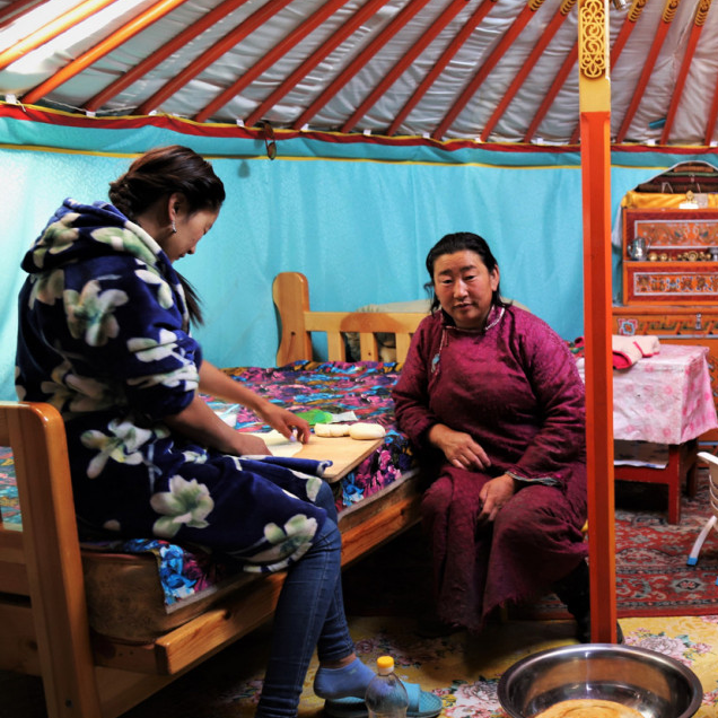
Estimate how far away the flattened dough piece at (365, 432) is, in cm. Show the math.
Opposite edges: (348, 431), (386, 432)
Actual size ≈ 10.3 cm
Size in the image = √((386 − 348)² + (432 − 431)²) = 38 px
Focal length ≈ 810 px
Distance = focal length × actual size ÷ size in the image = 810 × 10.3 ÷ 38 = 219.6 cm
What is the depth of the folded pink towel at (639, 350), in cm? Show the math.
Opposite edges: (612, 351), (659, 351)
Actual size ≈ 19.6 cm
Size in the image = 659 − 612 = 47 px
Distance = focal length × actual size ÷ size in the image = 810 × 19.6 ÷ 47 = 337.8 cm
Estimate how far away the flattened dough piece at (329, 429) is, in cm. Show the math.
Opposite edges: (313, 430), (349, 430)
Actual size ≈ 10.0 cm
Size in the image = 349 − 313 = 36 px
Distance = focal length × actual size ÷ size in the image = 810 × 10.0 ÷ 36 = 225.0 cm
